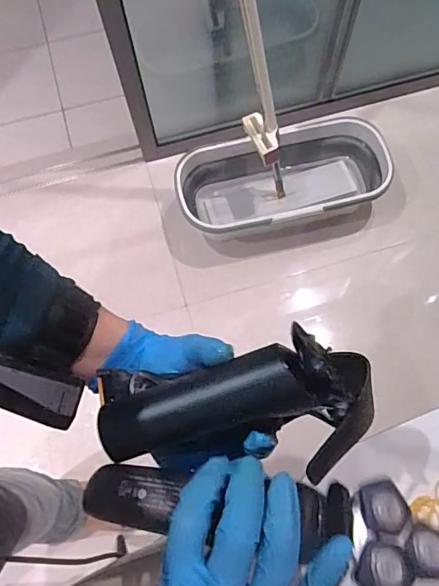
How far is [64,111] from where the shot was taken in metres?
1.636

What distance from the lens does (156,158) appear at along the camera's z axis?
1.491 m

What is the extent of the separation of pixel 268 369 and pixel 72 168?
1.406 metres

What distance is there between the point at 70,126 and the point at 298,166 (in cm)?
77.5

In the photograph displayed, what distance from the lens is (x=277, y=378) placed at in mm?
296

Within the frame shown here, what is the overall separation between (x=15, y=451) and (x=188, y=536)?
3.251ft

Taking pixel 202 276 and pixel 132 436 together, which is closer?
pixel 132 436

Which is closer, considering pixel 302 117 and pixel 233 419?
pixel 233 419

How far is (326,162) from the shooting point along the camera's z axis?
1427mm

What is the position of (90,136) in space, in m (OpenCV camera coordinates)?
(-0.417, -0.506, 1.568)

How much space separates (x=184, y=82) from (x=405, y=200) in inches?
30.20

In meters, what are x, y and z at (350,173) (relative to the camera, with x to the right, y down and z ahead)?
(0.393, -0.360, 1.442)

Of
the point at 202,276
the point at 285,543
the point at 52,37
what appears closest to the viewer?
the point at 285,543

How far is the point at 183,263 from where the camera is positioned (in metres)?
1.399

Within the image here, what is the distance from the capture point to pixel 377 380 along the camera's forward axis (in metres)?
1.310

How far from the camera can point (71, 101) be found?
1642 millimetres

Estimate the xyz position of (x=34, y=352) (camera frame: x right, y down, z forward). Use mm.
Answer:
(-130, 41, 342)

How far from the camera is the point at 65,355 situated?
1.149ft

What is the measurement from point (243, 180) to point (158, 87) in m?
0.421

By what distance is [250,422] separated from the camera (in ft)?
1.000

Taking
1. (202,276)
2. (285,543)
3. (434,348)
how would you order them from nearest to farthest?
(285,543)
(434,348)
(202,276)

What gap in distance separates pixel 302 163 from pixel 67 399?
123.2 centimetres

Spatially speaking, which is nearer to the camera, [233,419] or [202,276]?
[233,419]
